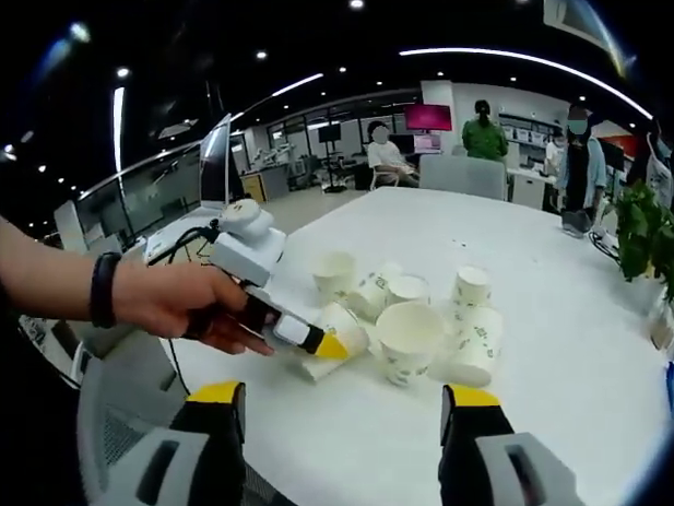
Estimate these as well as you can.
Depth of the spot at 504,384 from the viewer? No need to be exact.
196 mm

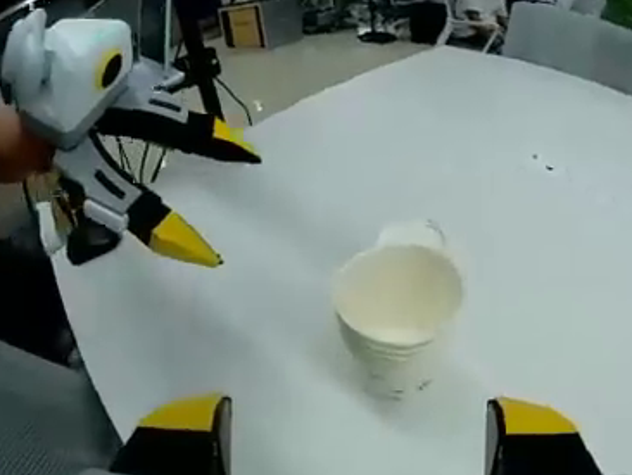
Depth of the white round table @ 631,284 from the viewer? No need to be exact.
278 mm

